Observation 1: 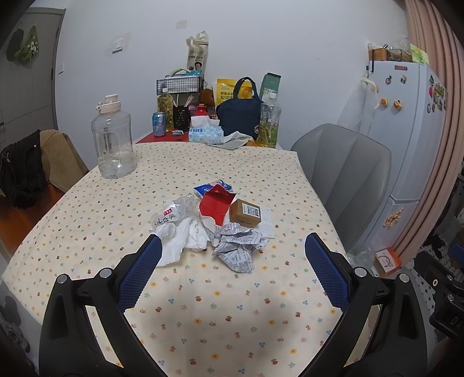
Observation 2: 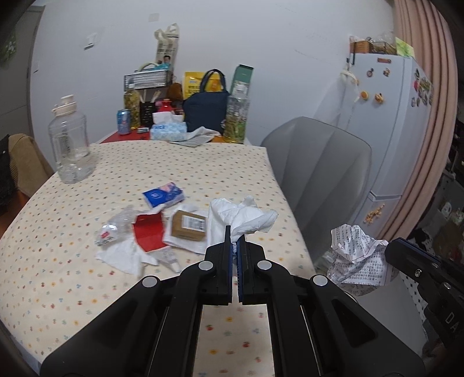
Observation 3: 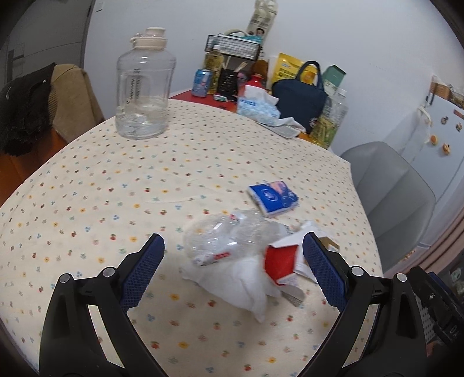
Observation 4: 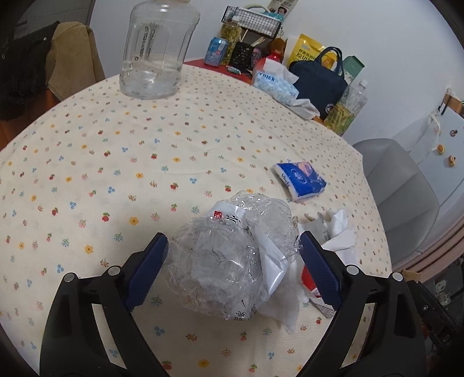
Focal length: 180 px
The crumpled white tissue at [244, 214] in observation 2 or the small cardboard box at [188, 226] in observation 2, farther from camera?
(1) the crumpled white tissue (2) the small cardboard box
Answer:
(2)
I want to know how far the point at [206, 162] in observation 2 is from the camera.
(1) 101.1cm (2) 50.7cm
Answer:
(2)
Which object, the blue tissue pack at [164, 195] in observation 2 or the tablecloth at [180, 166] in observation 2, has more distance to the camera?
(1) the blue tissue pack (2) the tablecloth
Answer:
(2)
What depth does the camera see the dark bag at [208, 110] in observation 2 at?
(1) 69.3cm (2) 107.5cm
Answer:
(1)
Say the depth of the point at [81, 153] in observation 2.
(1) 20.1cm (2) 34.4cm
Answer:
(2)
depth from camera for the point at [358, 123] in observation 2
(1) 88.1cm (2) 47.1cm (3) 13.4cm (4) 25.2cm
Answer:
(1)
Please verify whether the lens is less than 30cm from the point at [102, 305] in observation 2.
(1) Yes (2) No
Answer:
(1)
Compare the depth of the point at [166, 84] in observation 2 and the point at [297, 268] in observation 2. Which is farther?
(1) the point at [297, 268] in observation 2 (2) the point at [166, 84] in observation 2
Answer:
(2)
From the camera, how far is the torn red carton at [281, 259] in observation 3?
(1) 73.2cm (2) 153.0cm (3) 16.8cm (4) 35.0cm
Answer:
(3)
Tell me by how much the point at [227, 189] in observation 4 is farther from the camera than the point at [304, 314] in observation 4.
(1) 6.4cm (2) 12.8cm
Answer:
(1)
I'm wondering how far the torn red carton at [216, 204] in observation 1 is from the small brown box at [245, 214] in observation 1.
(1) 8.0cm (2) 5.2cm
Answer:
(2)
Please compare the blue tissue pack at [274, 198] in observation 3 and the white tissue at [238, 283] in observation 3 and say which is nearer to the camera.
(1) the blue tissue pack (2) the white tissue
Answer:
(2)
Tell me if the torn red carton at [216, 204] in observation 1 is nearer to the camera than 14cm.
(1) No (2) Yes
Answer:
(1)
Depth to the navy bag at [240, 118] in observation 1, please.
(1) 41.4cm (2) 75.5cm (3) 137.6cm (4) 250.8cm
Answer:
(2)
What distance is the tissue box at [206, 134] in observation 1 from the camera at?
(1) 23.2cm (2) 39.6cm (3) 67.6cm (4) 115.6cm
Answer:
(3)
